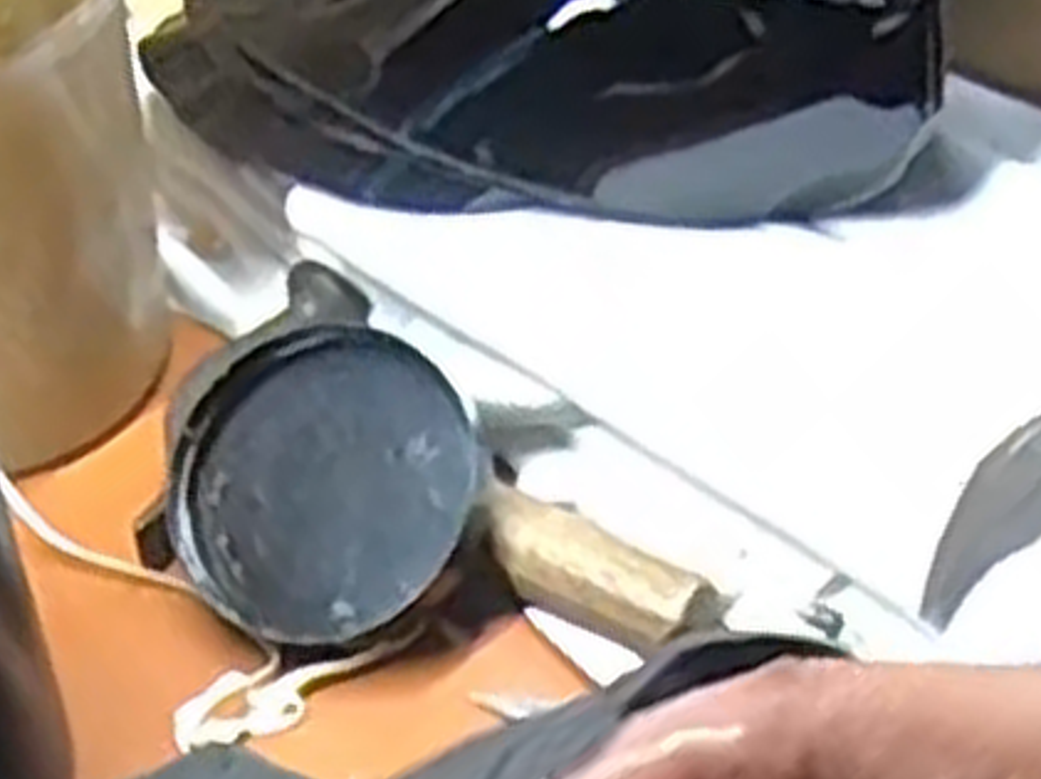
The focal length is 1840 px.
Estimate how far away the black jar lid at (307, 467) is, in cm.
54.0
